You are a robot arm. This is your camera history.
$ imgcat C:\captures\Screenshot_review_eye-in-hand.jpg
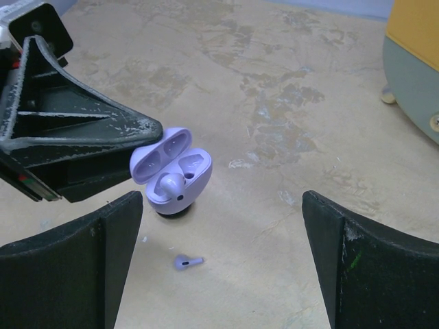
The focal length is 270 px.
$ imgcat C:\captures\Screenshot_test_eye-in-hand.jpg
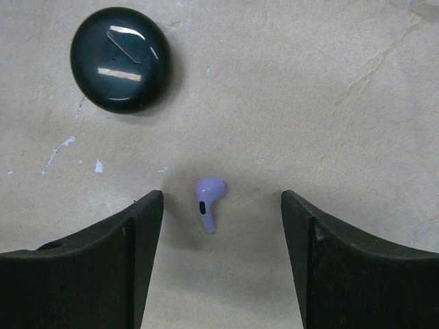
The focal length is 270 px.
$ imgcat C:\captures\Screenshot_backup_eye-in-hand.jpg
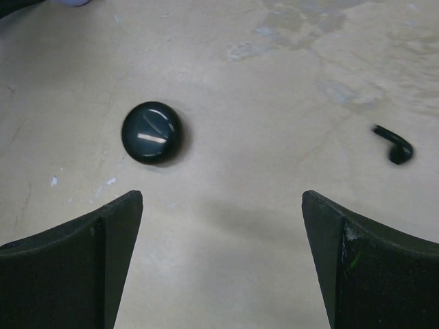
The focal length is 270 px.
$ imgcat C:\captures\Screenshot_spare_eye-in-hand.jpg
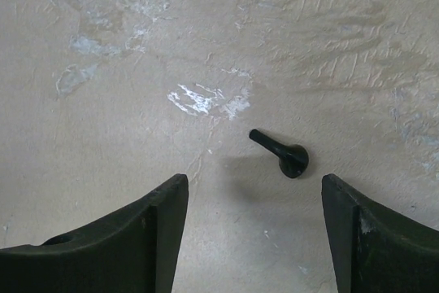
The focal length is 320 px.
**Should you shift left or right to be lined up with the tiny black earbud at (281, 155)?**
right

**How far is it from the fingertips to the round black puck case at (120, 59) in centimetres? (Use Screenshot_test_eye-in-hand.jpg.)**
The round black puck case at (120, 59) is 8.5 cm away.

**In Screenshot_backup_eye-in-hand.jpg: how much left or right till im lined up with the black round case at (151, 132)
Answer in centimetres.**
Roughly 5.2 cm to the left.

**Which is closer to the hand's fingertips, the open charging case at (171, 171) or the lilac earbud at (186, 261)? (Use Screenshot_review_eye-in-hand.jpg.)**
I'd say the open charging case.

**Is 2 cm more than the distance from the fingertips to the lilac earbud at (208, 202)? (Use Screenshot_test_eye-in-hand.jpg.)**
Yes.

